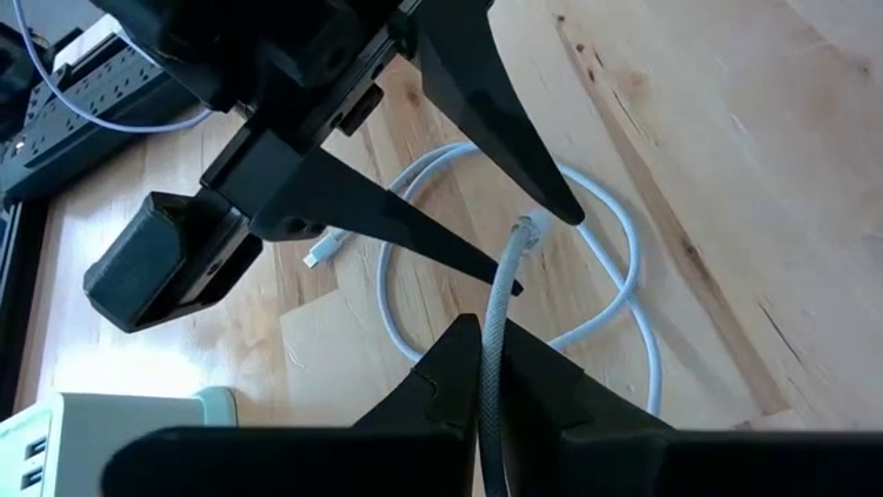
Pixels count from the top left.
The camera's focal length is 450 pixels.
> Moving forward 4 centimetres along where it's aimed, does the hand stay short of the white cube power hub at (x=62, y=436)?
Yes.
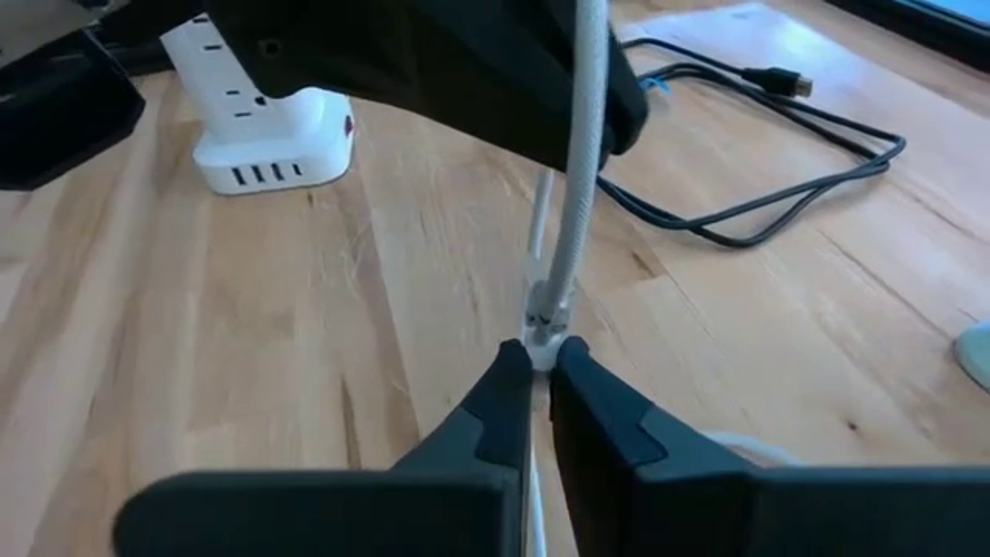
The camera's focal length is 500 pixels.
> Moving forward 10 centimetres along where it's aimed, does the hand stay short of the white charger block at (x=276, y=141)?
Yes.
